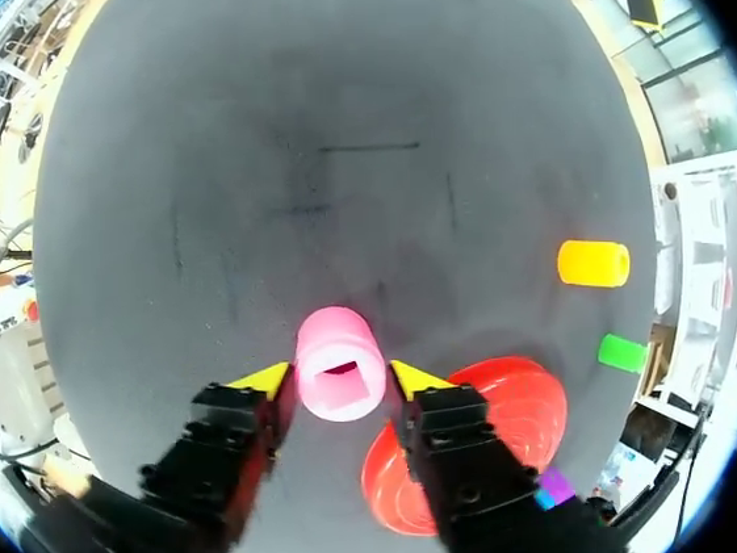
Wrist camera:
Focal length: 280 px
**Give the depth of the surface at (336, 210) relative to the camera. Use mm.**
Around 139 mm

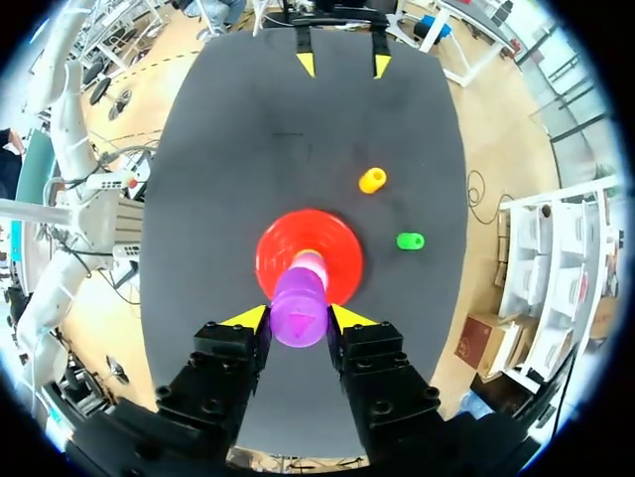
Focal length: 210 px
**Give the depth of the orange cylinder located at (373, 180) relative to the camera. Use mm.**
Around 292 mm

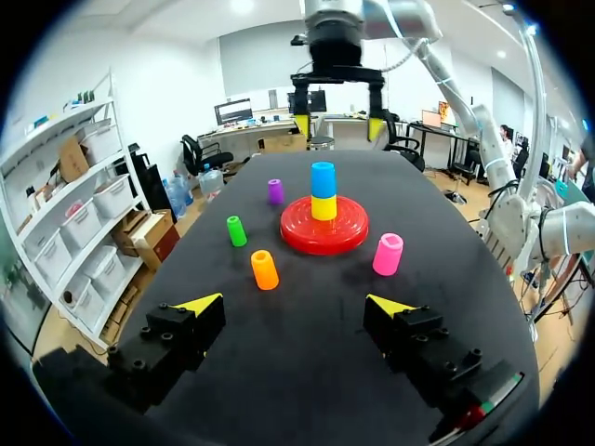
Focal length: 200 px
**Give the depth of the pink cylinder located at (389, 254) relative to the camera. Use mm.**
Around 256 mm

